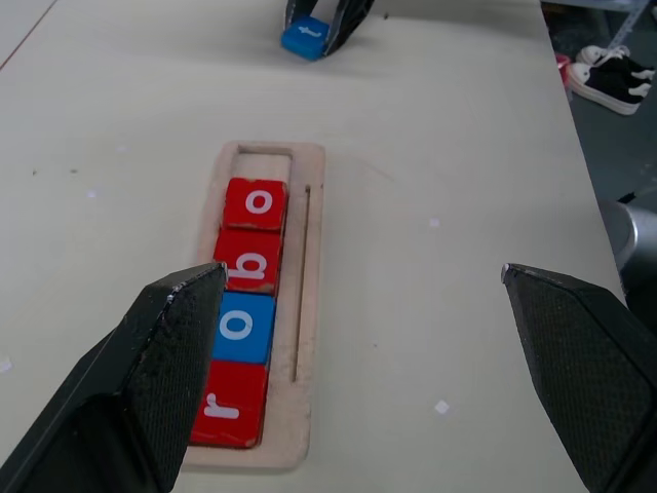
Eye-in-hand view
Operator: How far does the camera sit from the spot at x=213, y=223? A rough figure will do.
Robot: approximately 21cm
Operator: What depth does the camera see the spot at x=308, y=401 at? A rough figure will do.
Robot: approximately 17cm
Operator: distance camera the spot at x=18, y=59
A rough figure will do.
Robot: approximately 27cm
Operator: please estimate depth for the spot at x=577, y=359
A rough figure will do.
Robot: approximately 7cm
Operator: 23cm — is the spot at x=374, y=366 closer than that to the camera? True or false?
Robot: true
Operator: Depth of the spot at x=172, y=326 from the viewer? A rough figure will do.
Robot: approximately 7cm
